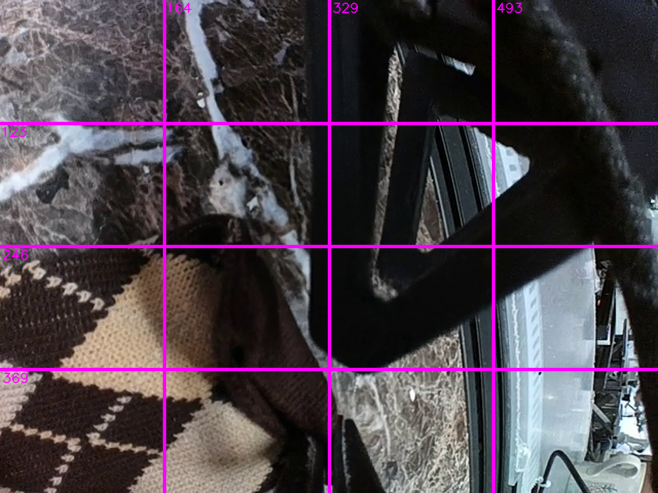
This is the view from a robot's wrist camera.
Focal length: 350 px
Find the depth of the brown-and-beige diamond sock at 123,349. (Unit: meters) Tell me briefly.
Somewhere near 0.064 meters.
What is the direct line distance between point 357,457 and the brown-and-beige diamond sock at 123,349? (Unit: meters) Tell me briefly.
Looks like 0.056 meters.
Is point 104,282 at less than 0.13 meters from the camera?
yes
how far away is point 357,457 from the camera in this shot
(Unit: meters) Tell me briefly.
Close to 0.069 meters.
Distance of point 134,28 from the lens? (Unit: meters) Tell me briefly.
I'd estimate 0.072 meters.
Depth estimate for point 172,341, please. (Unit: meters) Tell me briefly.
Around 0.071 meters.
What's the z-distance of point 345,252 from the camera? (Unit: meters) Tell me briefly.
Looks like 0.061 meters.
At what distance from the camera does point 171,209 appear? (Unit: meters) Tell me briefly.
That's 0.078 meters.
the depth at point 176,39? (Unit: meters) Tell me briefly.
It's about 0.080 meters away.
